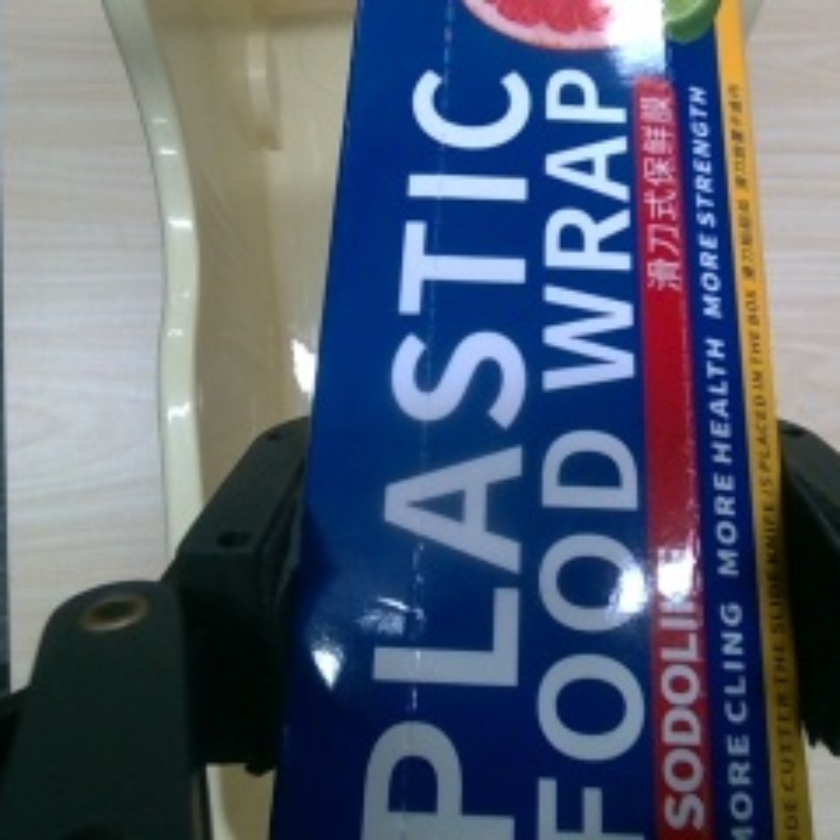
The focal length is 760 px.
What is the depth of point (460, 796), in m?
0.075
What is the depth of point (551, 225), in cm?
9.5
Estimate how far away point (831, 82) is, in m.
0.407
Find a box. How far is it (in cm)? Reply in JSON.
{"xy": [544, 663], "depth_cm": 7.9}
